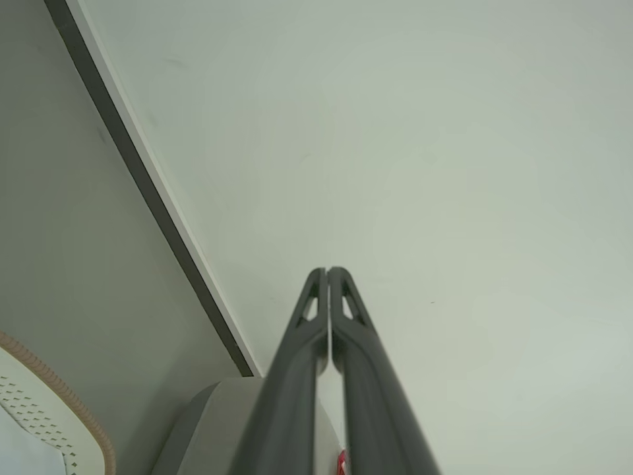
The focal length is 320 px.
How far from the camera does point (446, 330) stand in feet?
2.675

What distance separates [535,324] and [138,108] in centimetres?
101.7

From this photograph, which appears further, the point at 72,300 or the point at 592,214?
the point at 592,214

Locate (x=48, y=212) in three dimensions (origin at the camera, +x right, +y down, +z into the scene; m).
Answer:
(-0.431, -0.040, 0.511)

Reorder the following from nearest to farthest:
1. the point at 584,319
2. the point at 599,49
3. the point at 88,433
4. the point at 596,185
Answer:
the point at 88,433, the point at 599,49, the point at 596,185, the point at 584,319

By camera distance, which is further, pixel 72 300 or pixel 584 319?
pixel 584 319

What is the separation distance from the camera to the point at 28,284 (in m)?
0.464

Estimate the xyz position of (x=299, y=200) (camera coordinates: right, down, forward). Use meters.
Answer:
(-0.035, -0.079, 0.688)

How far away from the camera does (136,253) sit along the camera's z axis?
681 millimetres

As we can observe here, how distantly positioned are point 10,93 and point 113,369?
0.482 metres

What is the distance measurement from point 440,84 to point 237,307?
0.697 m

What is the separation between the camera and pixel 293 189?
677 millimetres

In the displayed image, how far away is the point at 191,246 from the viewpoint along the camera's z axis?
0.772 meters

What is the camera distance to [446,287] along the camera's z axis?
0.752 meters

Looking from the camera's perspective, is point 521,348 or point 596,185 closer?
point 596,185

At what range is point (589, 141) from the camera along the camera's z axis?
1.833 ft

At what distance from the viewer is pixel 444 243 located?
2.282 feet

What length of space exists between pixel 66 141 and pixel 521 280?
0.958 meters

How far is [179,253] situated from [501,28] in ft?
2.581

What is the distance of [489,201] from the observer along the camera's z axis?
0.638 meters

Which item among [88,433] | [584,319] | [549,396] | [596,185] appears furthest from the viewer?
[549,396]

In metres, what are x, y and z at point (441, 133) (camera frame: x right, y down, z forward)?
(0.228, -0.189, 0.588)

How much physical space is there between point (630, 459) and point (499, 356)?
2.467 feet
